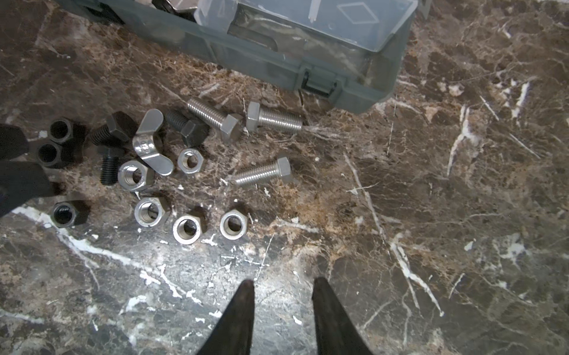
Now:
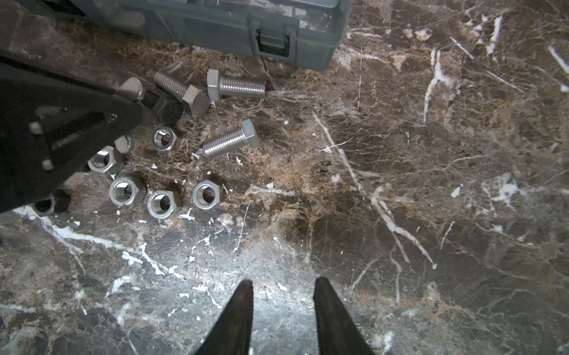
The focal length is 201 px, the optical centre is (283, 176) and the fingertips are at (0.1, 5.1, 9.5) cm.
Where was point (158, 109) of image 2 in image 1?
[186, 132]
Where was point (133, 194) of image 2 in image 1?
[160, 215]
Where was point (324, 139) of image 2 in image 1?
[352, 180]
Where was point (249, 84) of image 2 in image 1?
[288, 120]
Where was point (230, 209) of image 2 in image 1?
[253, 239]
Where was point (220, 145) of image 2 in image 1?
[253, 177]
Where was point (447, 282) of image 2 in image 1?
[451, 330]
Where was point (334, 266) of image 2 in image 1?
[349, 306]
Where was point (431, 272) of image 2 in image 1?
[438, 319]
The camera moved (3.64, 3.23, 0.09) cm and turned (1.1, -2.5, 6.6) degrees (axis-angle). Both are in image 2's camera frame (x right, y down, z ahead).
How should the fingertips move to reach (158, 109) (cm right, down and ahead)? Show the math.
Same point in image 1: (186, 132)
Lens distortion: small
Without the rotation = (186, 132) rotated by (-1.1, 2.5, -6.6) degrees = (193, 148)
Disparity in y = 148 - 109 = 39 px
Pixels from centre = 148 - 176 = -28 px
Depth = (focal length * move down - pixels from centre * move ahead) / disparity = (201 * 3.23 - (-28) * 0.09) / 39 = (649.23 - (-2.52)) / 39 = 651.75 / 39 = 16.7 cm
Right of the camera ≈ -10.5 cm
Down from the camera ≈ -5.2 cm
From the fingertips = (right, down, depth) - fingertips = (-10.5, -5.2, 16.7) - (0.1, 5.1, 9.5) = (-10.6, -10.3, 7.2) cm
Would closing now pinch that exact spot? no
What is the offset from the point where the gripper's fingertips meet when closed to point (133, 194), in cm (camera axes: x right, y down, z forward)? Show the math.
Same point in image 1: (160, 215)
Lens distortion: small
Without the rotation = (160, 215) rotated by (-1.1, 2.5, -6.6) degrees = (177, 231)
Disparity in x = 177 - 133 = 44 px
Pixels from centre = 177 - 283 = -106 px
Depth = (focal length * move right - pixels from centre * move ahead) / disparity = (201 * 3.64 - (-106) * 0.09) / 44 = (731.64 - (-9.54)) / 44 = 741.18 / 44 = 16.8 cm
Right of the camera = (x - centre x) * depth / focal length = (133 - 283) * 16.8 / 201 = -12.5 cm
Down from the camera = (y - centre y) * depth / focal length = (194 - 176) * 16.8 / 201 = 1.5 cm
From the fingertips = (right, down, depth) - fingertips = (-12.5, 1.5, 16.8) - (0.1, 5.1, 9.5) = (-12.6, -3.6, 7.3) cm
Would closing now pinch that exact spot? no
